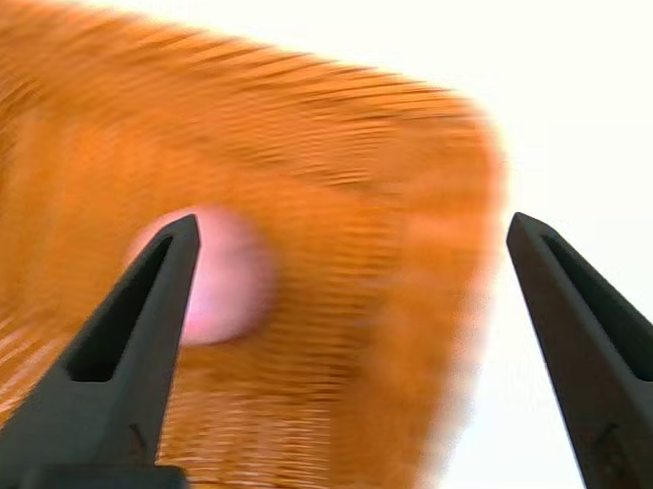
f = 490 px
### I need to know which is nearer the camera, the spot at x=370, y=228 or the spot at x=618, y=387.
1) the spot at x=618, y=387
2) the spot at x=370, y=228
1

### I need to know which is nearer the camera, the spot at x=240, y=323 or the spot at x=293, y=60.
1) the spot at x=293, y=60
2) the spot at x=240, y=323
1

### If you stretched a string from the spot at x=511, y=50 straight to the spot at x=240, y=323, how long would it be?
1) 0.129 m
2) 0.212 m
2

